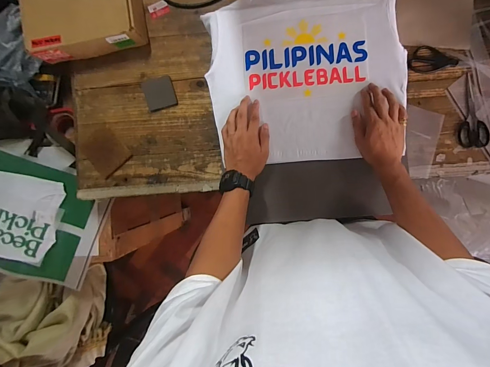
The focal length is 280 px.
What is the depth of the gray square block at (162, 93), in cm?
72.9
